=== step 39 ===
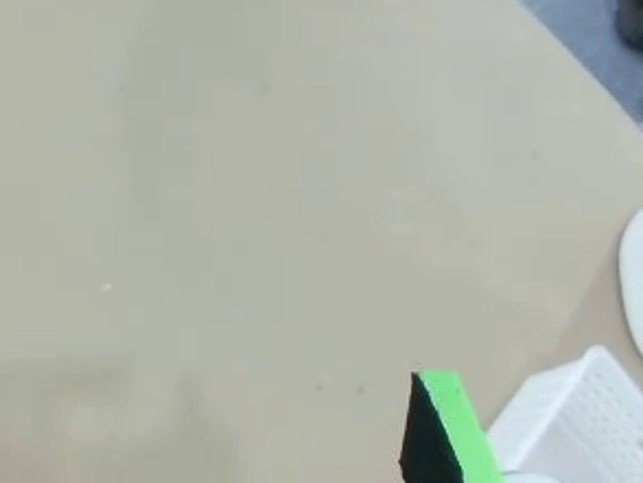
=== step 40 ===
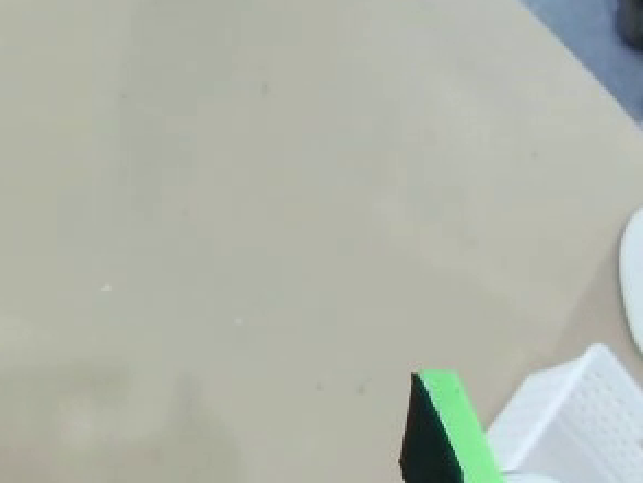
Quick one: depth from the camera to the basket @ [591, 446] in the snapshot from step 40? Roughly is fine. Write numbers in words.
Fifty-one centimetres.
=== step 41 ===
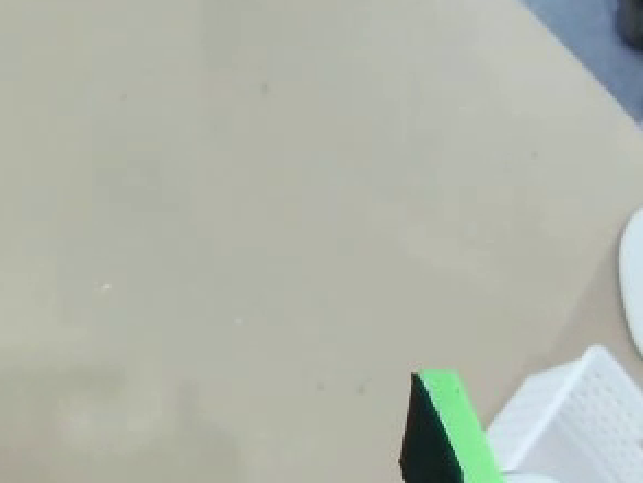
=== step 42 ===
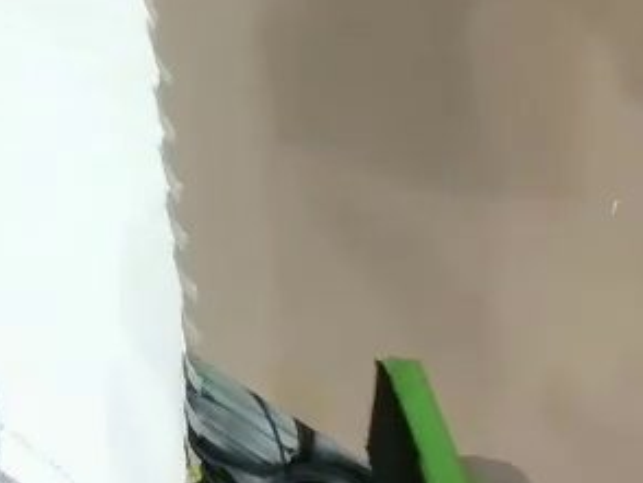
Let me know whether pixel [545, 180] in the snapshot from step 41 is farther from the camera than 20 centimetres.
Yes.
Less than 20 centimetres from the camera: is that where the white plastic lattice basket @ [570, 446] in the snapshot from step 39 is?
No.
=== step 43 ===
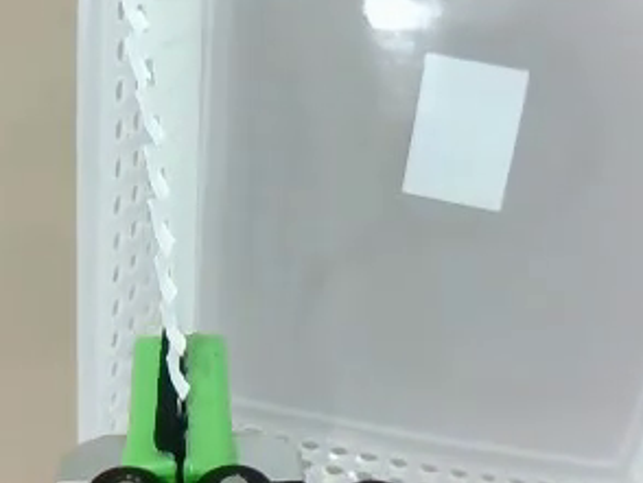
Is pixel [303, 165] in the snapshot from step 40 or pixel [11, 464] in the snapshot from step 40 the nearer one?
Pixel [11, 464] in the snapshot from step 40.
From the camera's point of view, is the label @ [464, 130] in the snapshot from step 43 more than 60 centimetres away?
No.
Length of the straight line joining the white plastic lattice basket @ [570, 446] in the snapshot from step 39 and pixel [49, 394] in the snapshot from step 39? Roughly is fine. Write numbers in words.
Thirty-three centimetres.
